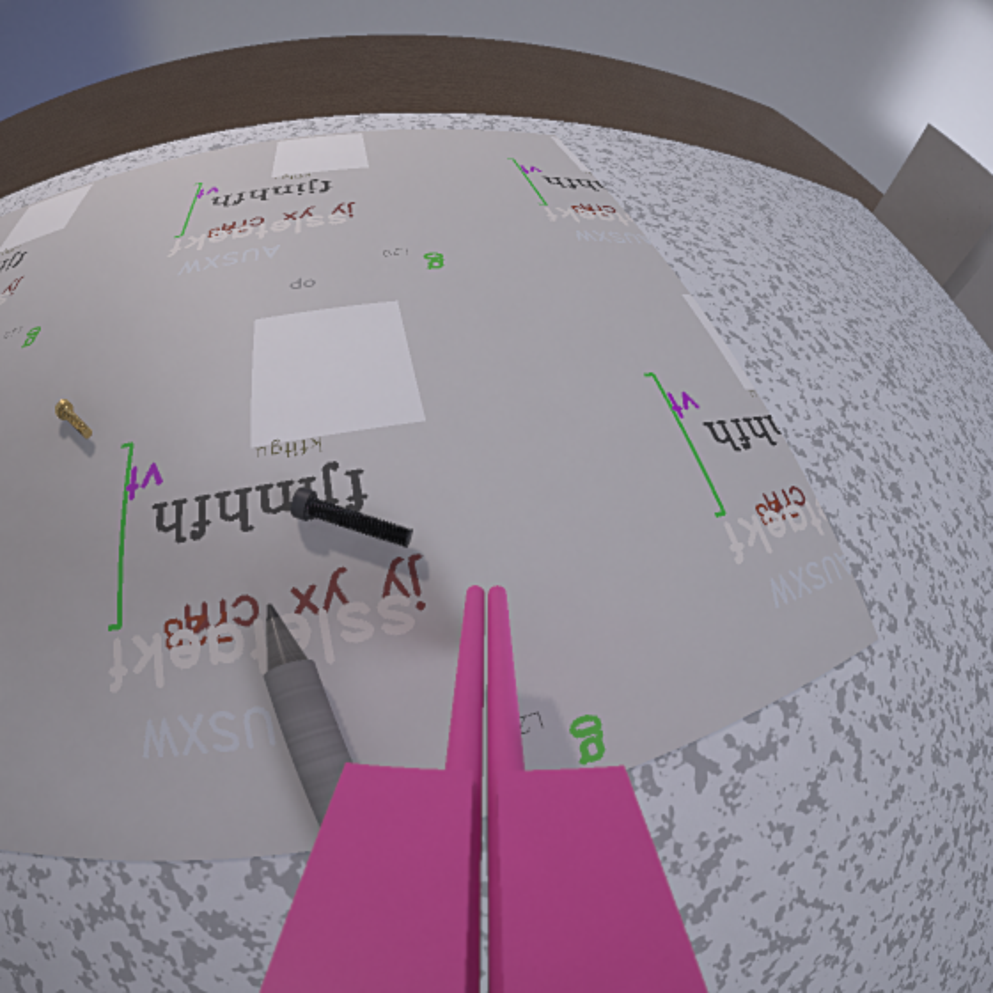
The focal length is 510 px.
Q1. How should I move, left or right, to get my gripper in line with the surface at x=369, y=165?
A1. left

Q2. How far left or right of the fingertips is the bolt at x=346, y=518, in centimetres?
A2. 3.9 cm left

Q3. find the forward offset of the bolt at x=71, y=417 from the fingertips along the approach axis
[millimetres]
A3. 25 mm

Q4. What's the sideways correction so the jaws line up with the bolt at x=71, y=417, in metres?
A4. 0.151 m left

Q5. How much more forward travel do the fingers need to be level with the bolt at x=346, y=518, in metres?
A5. 0.017 m

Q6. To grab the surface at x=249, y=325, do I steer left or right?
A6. left

